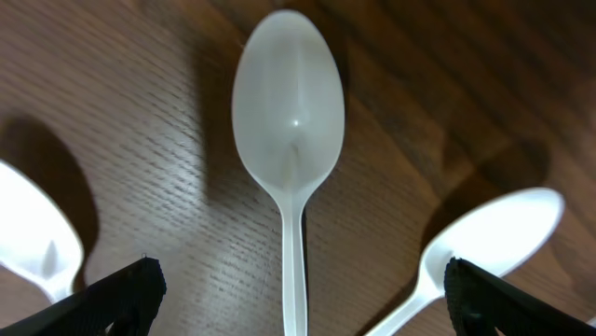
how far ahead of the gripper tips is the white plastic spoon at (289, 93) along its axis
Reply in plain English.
Approx. 3 cm.
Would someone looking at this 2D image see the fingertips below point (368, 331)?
No.
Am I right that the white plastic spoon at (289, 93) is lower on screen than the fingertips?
No.
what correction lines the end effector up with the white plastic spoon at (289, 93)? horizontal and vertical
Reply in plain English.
Move the gripper 0 cm left and 5 cm up.
